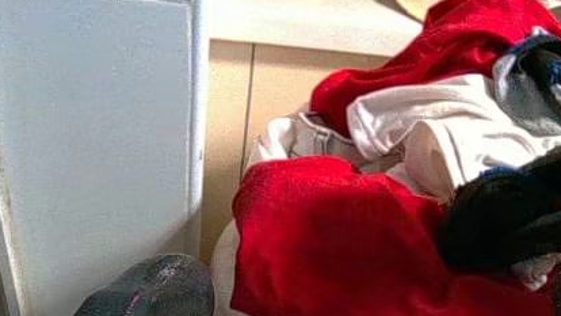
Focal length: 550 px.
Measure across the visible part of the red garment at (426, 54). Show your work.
True size ~ 21.5 cm
Edge pixels: (311, 101), (544, 8)
Size in the image = sqrt((544 - 311)**2 + (101 - 8)**2) = 251 px
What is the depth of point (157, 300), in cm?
7.8
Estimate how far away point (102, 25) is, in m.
0.321
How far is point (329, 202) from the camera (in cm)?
29.3
